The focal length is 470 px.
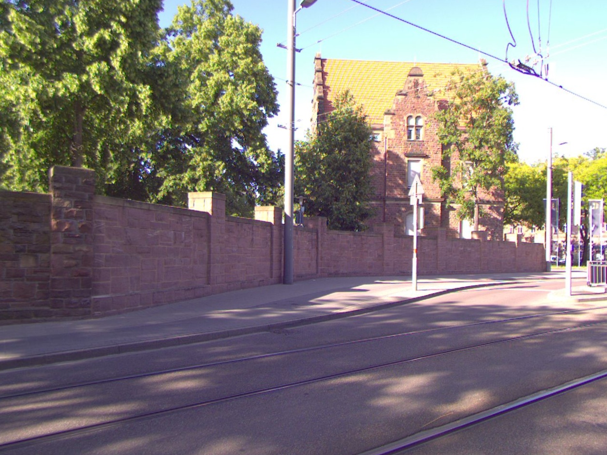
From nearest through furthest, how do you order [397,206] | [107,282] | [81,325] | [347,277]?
[81,325]
[107,282]
[347,277]
[397,206]

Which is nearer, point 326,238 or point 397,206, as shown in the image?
point 326,238

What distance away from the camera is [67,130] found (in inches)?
763

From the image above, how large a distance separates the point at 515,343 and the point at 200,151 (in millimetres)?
27335

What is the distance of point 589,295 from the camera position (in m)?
15.9

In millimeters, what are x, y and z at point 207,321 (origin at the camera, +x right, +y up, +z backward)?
(-1760, -1671, -8623)

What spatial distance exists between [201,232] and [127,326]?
16.3 ft

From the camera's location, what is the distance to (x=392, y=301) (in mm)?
13512

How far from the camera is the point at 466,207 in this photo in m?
40.9

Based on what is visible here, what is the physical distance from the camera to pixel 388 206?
1719 inches

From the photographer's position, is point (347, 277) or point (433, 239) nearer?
point (347, 277)

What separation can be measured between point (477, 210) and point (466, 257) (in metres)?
12.1

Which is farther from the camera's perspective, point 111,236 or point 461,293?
point 461,293

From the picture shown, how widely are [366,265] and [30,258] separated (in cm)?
1729

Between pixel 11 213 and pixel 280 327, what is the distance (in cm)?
524

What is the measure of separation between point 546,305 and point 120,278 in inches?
436

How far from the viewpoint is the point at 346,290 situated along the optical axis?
14.8 metres

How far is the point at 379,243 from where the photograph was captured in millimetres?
24342

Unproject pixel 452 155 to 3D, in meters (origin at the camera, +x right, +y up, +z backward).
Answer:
(13.95, 6.42, -44.96)

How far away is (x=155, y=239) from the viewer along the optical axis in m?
10.8

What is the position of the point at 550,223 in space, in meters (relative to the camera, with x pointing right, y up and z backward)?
(22.52, 0.37, -43.79)

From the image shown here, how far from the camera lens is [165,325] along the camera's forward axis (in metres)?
8.07

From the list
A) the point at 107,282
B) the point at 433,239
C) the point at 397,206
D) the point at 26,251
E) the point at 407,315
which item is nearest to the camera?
the point at 26,251
